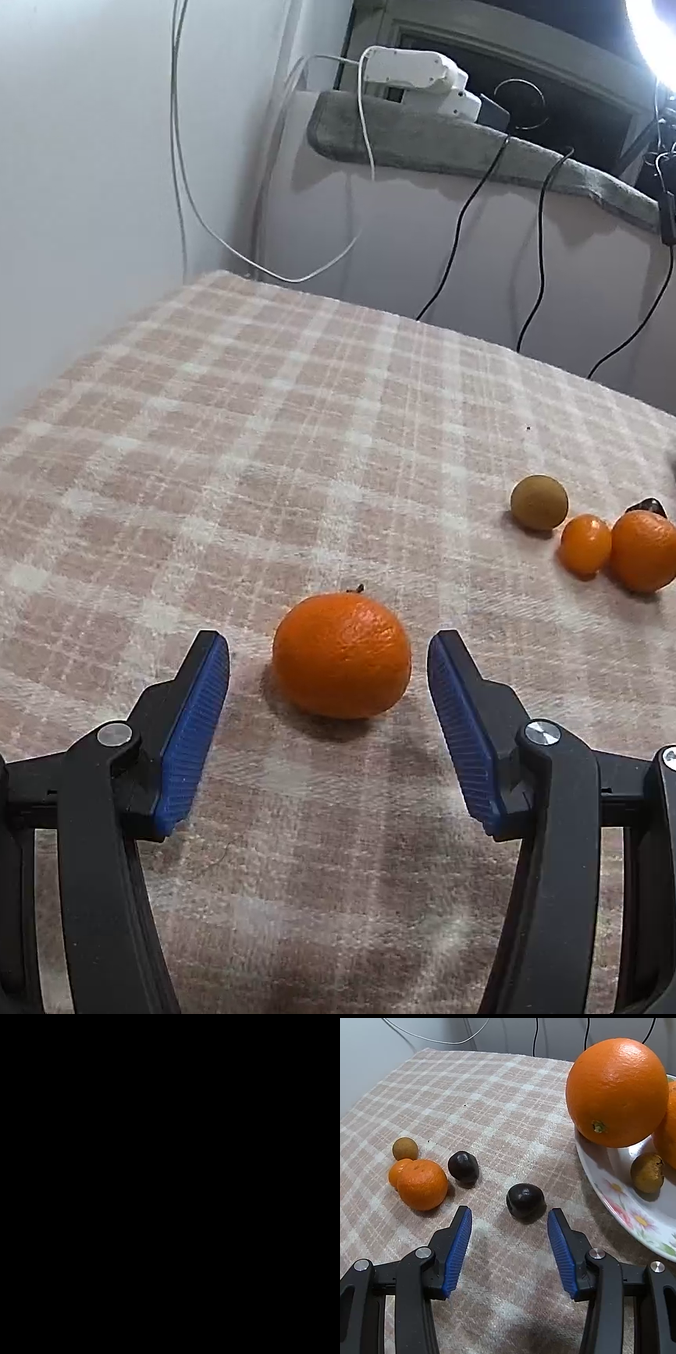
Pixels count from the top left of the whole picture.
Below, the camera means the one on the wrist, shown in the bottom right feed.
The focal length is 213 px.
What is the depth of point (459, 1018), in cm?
46.4
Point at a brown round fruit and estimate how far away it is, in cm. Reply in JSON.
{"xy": [405, 1149], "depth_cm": 18.0}
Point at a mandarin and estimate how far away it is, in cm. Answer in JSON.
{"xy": [422, 1184], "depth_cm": 13.6}
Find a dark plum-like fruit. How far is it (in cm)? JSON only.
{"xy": [525, 1200], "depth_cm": 12.7}
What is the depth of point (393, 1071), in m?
0.36
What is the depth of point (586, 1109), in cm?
10.2
